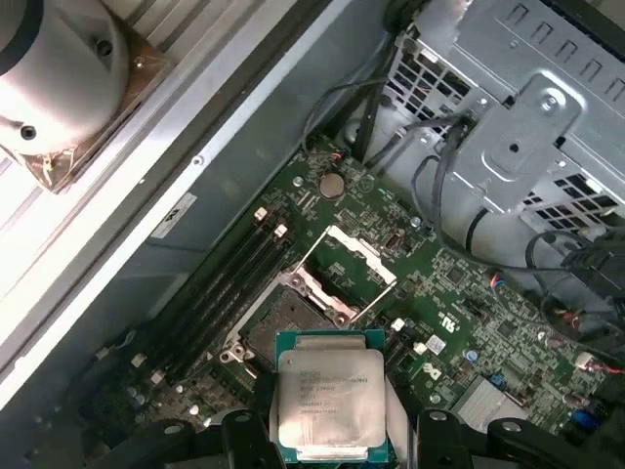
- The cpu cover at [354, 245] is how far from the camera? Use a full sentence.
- The image puts the cpu cover at [354, 245] at a depth of 31.3 cm.
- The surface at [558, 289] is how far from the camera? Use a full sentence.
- The image puts the surface at [558, 289] at a depth of 31.5 cm.
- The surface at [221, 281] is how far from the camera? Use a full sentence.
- The image puts the surface at [221, 281] at a depth of 31.2 cm.
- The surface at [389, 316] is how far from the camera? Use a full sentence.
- The image puts the surface at [389, 316] at a depth of 30.8 cm.
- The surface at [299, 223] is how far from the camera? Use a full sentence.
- The image puts the surface at [299, 223] at a depth of 31.6 cm.
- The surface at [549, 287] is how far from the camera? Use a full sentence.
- The image puts the surface at [549, 287] at a depth of 30.5 cm.
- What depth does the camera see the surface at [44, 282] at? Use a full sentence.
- Seen from the camera, the surface at [44, 282] lies at a depth of 34.1 cm.
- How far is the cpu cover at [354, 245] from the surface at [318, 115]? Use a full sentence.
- The estimated distance from the surface at [318, 115] to the cpu cover at [354, 245] is 10.7 cm.
